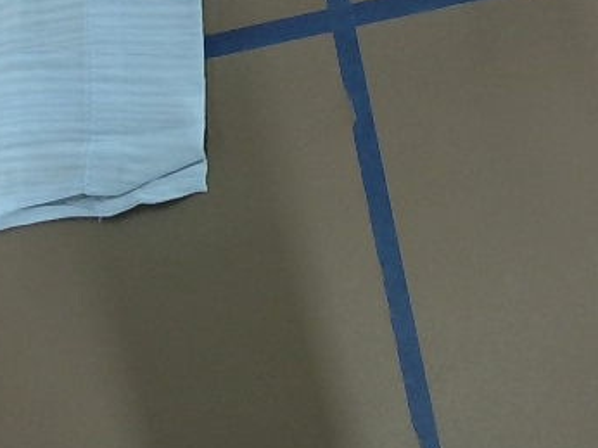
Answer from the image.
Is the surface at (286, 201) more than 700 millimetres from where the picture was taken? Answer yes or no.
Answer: no
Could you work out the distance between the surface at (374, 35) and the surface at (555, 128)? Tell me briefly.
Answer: Taking depth into account, the surface at (374, 35) and the surface at (555, 128) are 87 millimetres apart.
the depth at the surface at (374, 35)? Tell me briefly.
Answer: From the viewpoint of this photo, the surface at (374, 35) is 334 millimetres away.
